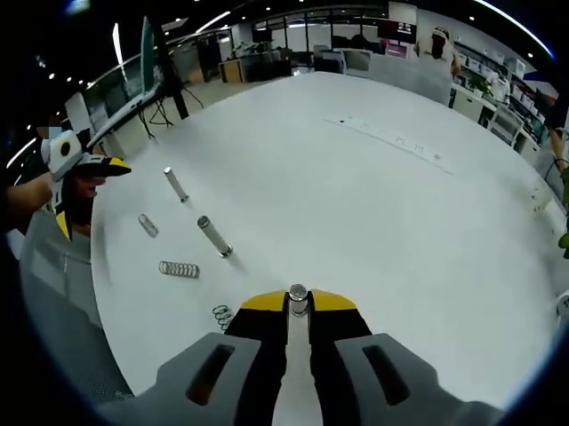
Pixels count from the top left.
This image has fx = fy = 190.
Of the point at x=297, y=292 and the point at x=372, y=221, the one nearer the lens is the point at x=297, y=292.
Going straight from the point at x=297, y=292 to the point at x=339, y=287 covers six centimetres.
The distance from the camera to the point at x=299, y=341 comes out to thirteen centimetres.
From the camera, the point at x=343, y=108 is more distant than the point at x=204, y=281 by twenty-six centimetres.
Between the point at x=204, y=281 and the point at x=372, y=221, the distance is twenty centimetres.
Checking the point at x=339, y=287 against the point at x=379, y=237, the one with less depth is the point at x=339, y=287.
